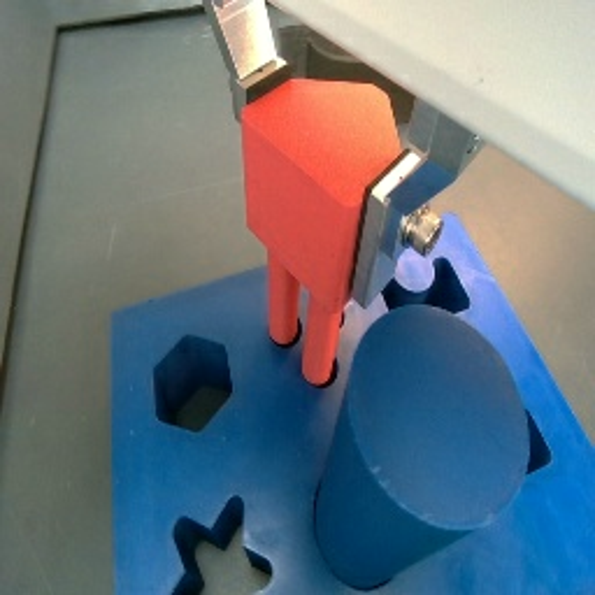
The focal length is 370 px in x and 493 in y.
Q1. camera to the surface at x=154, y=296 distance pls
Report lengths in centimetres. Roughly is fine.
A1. Maybe 28 cm.

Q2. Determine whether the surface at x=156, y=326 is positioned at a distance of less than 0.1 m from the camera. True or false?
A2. False

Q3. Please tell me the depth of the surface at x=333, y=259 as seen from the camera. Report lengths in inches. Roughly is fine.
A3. It's roughly 5 in from the lens.

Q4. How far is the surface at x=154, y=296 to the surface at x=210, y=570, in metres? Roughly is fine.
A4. It's about 0.15 m.

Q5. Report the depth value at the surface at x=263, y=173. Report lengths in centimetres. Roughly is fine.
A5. Depth: 13 cm.

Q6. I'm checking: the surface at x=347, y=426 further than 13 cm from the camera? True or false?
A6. False

